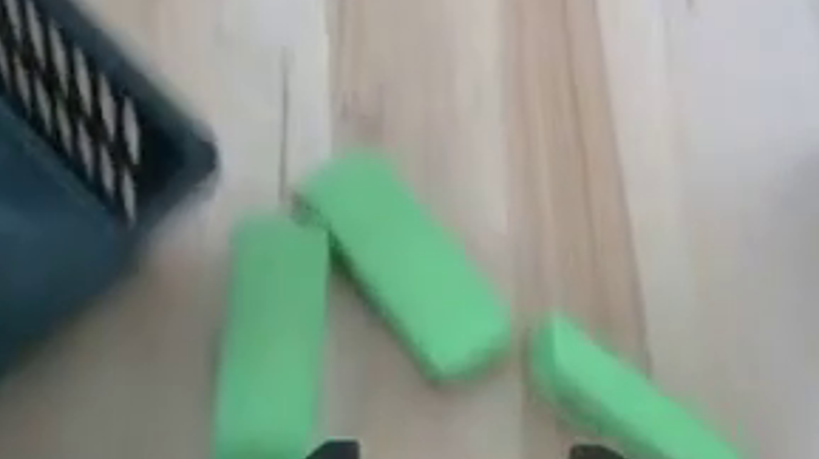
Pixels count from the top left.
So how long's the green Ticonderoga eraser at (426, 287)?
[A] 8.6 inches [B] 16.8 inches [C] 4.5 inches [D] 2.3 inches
[D] 2.3 inches
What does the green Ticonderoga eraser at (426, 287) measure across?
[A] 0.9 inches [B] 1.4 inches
[A] 0.9 inches
